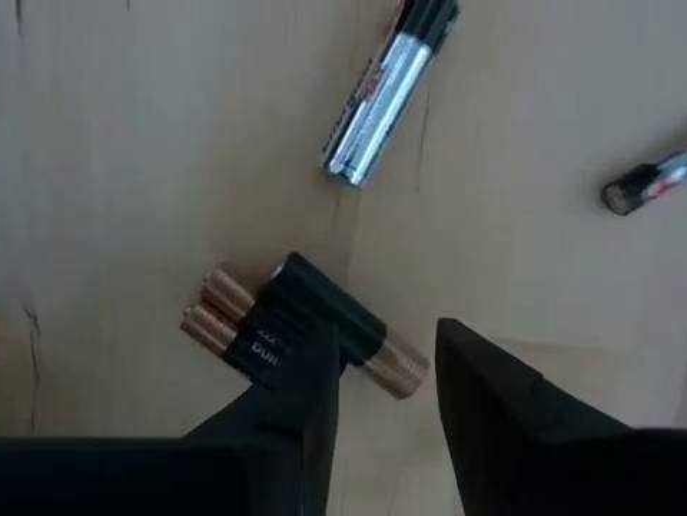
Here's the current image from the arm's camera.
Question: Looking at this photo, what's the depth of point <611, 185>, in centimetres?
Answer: 13.4 cm.

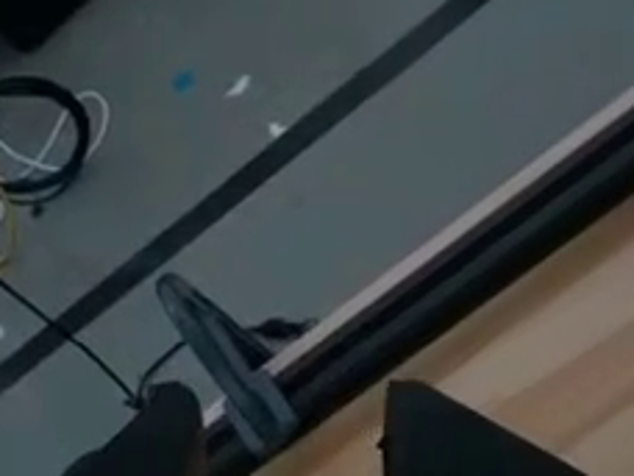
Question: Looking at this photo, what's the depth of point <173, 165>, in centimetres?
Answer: 186.0 cm.

